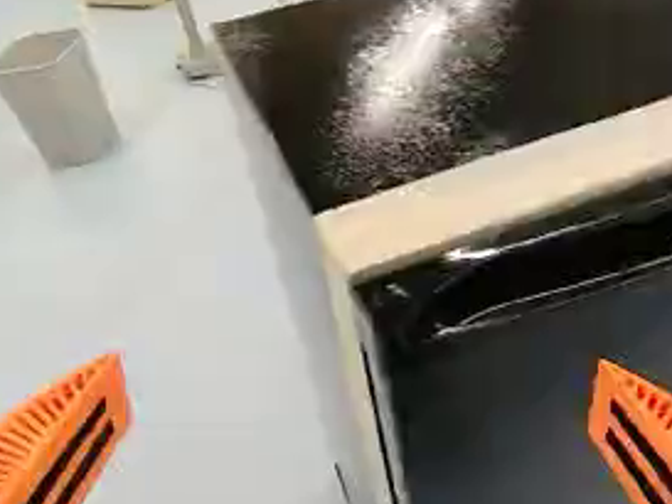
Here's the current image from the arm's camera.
Comparing pixel (116, 114) with pixel (579, 495), the object at greater depth is pixel (116, 114).
From the camera's viewpoint, the closer of pixel (454, 38) and pixel (614, 82) is pixel (614, 82).
Pixel (656, 84) sits 0.341 metres from the camera.
Measured point to point, pixel (116, 114) and pixel (670, 224) are 2.353 metres apart.
Pixel (670, 224) is at a depth of 0.273 metres.
Relative to the camera, pixel (547, 328) sits at a depth of 0.273 metres.
